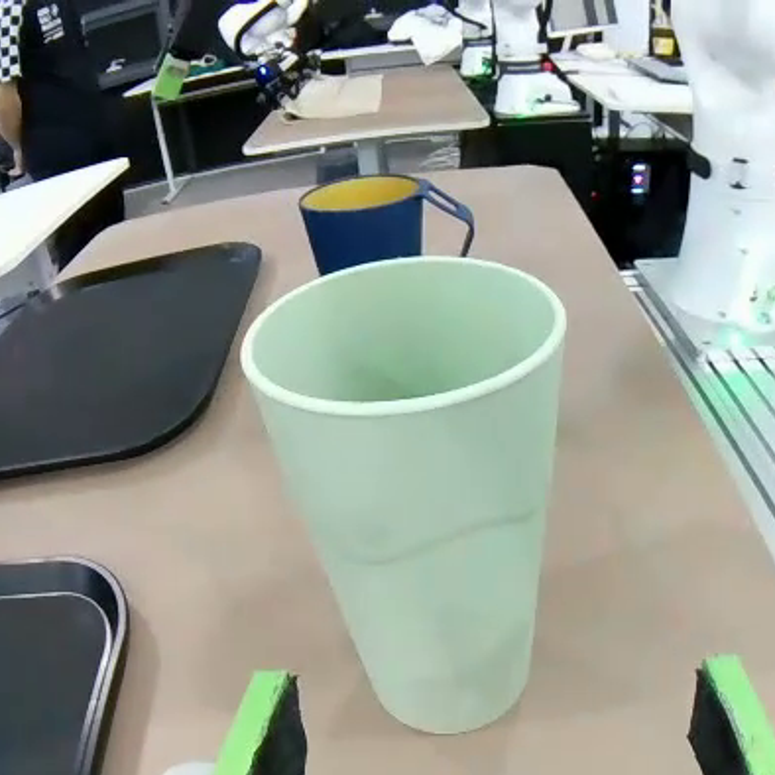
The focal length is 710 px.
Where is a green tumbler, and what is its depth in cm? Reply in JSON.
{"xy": [404, 374], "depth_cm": 23.4}
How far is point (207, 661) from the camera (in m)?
0.288
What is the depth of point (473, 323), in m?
0.220
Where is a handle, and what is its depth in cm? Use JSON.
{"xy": [433, 195], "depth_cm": 42.5}
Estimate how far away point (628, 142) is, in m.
2.516
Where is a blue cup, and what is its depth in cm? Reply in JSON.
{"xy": [364, 221], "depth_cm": 39.0}
